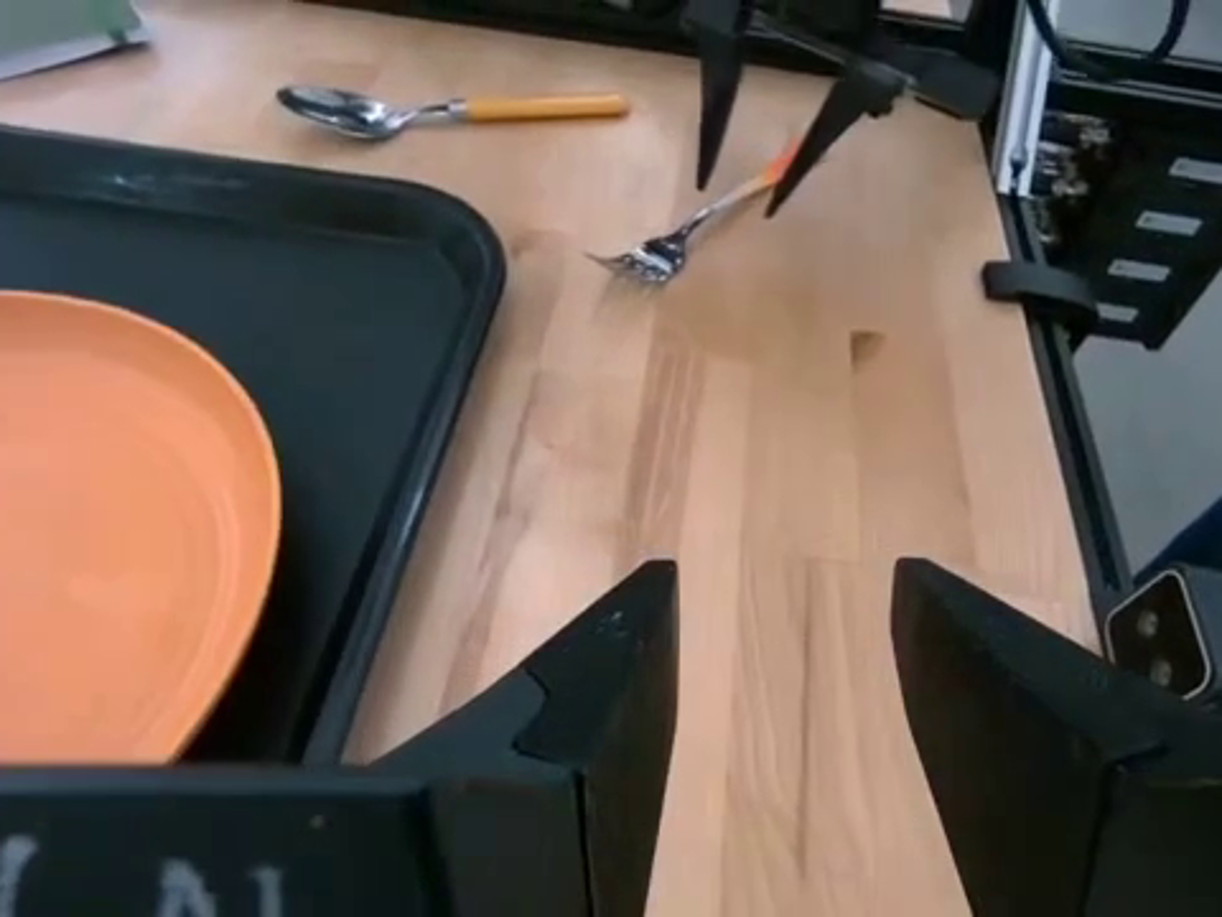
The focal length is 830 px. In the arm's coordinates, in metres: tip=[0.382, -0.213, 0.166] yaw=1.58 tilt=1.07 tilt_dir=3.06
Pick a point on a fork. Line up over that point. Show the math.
Fork: at (658, 258)
Where the gripper would land: (656, 905)
Error right in the picture ≈ -0.012 m
Error up in the picture ≈ 0.281 m
Picture right, in the arm's axes = (cos(yaw), sin(yaw)) = (cos(1.58), sin(1.58)) = (-0.009, 1.000)
Picture up, in the arm's axes = (-sin(yaw), cos(yaw)) = (-1.000, -0.009)
Move = error right × picture right + error up × picture up = -0.012 × (-0.009, 1.000) + 0.281 × (-1.000, -0.009) = (-0.281, -0.015) m
Target = tip + move = (0.382, -0.213) + (-0.281, -0.015) = (0.101, -0.228) m
Distance to move = √((-0.281)² + (-0.015)²) = 0.281 m
Lined up already (within 0.02 m)? 0.281 ≥ 0.02, so no
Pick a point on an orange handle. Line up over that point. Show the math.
Orange handle: at (543, 105)
Where the gripper would land: (656, 905)
Error right in the picture ≈ -0.083 m
Error up in the picture ≈ 0.405 m
Picture right, in the arm's axes = (cos(yaw), sin(yaw)) = (cos(1.58), sin(1.58)) = (-0.009, 1.000)
Picture up, in the arm's axes = (-sin(yaw), cos(yaw)) = (-1.000, -0.009)
Move = error right × picture right + error up × picture up = -0.083 × (-0.009, 1.000) + 0.405 × (-1.000, -0.009) = (-0.404, -0.087) m
Target = tip + move = (0.382, -0.213) + (-0.404, -0.087) = (-0.022, -0.300) m
Distance to move = √((-0.404)² + (-0.087)²) = 0.413 m
Lined up already (within 0.02 m)? 0.413 ≥ 0.02, so no
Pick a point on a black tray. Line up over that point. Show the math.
Black tray: at (324, 271)
Where the gripper would land: (656, 905)
Error right in the picture ≈ -0.164 m
Error up in the picture ≈ 0.255 m
Picture right, in the arm's axes = (cos(yaw), sin(yaw)) = (cos(1.58), sin(1.58)) = (-0.009, 1.000)
Picture up, in the arm's axes = (-sin(yaw), cos(yaw)) = (-1.000, -0.009)
Move = error right × picture right + error up × picture up = -0.164 × (-0.009, 1.000) + 0.255 × (-1.000, -0.009) = (-0.254, -0.166) m
Target = tip + move = (0.382, -0.213) + (-0.254, -0.166) = (0.128, -0.379) m
Distance to move = √((-0.254)² + (-0.166)²) = 0.303 m
Lined up already (within 0.02 m)? 0.303 ≥ 0.02, so no
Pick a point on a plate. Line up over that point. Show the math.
Plate: at (85, 482)
Where the gripper would land: (656, 905)
Error right in the picture ≈ -0.209 m
Error up in the picture ≈ 0.127 m
Picture right, in the arm's axes = (cos(yaw), sin(yaw)) = (cos(1.58), sin(1.58)) = (-0.009, 1.000)
Picture up, in the arm's axes = (-sin(yaw), cos(yaw)) = (-1.000, -0.009)
Move = error right × picture right + error up × picture up = -0.209 × (-0.009, 1.000) + 0.127 × (-1.000, -0.009) = (-0.125, -0.210) m
Target = tip + move = (0.382, -0.213) + (-0.125, -0.210) = (0.257, -0.423) m
Distance to move = √((-0.125)² + (-0.210)²) = 0.244 m
Lined up already (within 0.02 m)? 0.244 ≥ 0.02, so no
